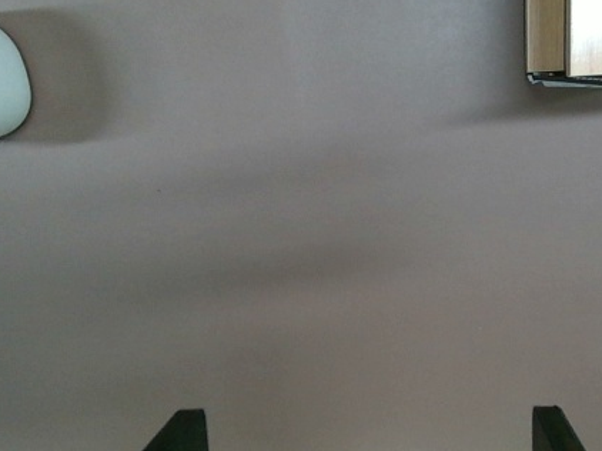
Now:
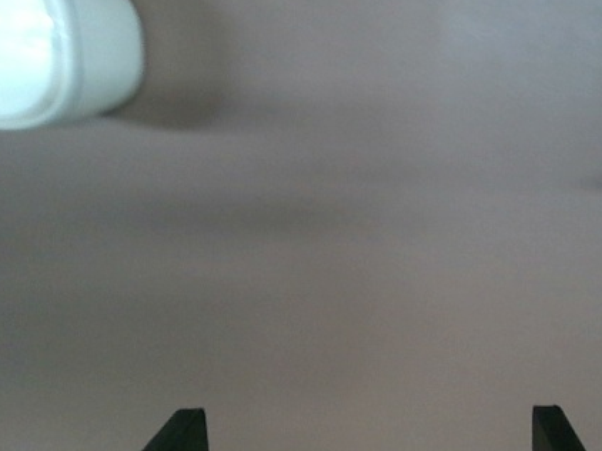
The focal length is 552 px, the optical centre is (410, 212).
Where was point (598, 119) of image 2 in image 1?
[442, 62]
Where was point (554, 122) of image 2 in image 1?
[403, 72]
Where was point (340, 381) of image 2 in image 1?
[270, 348]
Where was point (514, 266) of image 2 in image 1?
[400, 211]
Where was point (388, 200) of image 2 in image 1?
[273, 171]
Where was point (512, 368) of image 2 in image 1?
[424, 309]
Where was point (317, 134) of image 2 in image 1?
[196, 124]
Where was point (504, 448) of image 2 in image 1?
[436, 387]
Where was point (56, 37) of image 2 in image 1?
out of view
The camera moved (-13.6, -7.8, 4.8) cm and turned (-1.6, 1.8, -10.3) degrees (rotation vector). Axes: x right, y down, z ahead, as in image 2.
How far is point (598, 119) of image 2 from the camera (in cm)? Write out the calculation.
Match in image 1: (442, 62)
Lens distortion: small
Corrected for the turn = (442, 62) rotated by (1.6, -1.8, 10.3) degrees = (453, 52)
Disparity in x = 453 - 598 = -145 px
Pixels from centre = 453 - 410 = 43 px
Depth = (focal length × move right - pixels from centre × move ahead) / disparity = (552 × (-13.6) - 43 × 4.8) / (-145) = (-7507.2 - 206.4) / (-145) = -7713.6 / (-145) = 53.2 cm
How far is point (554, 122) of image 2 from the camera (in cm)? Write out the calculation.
Match in image 1: (403, 72)
Lens distortion: small
Corrected for the turn = (403, 72) rotated by (1.6, -1.8, 10.3) degrees = (412, 55)
Disparity in x = 412 - 554 = -142 px
Pixels from centre = 412 - 410 = 2 px
Depth = (focal length × move right - pixels from centre × move ahead) / disparity = (552 × (-13.6) - 2 × 4.8) / (-142) = (-7507.2 - 9.6) / (-142) = -7516.8 / (-142) = 52.9 cm
